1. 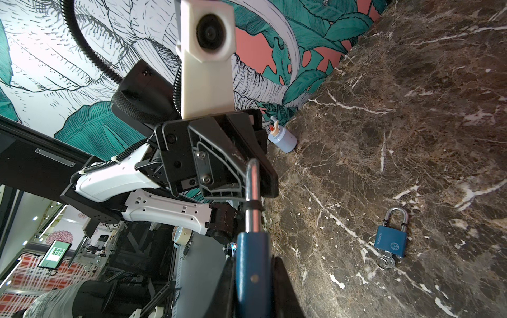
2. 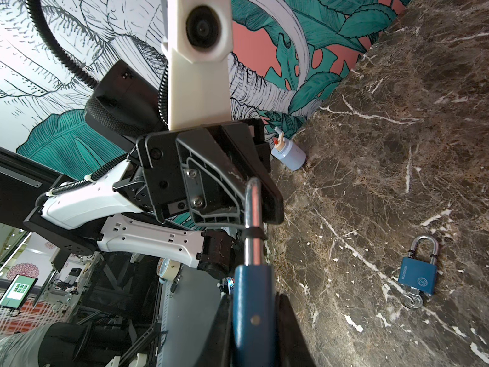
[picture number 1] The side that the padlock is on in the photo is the right.
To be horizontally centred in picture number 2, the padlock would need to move left.
